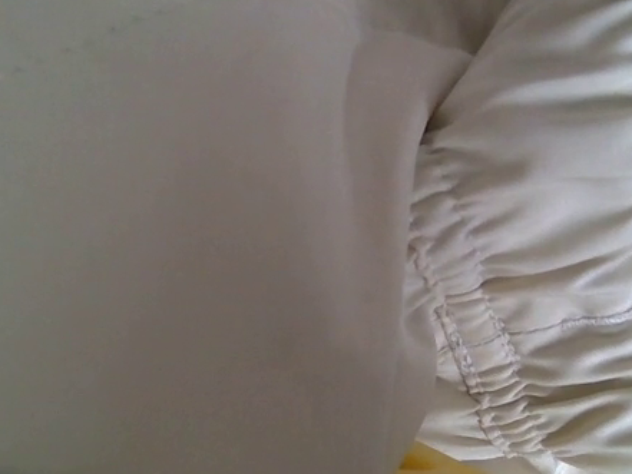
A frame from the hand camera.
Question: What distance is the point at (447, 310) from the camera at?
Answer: About 14 centimetres.

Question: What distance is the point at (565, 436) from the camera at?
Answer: About 13 centimetres.

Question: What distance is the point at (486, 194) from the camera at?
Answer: About 13 centimetres.

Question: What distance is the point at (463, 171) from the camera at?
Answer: About 13 centimetres.

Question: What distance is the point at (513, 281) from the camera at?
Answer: About 14 centimetres.

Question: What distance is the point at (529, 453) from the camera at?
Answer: About 14 centimetres.

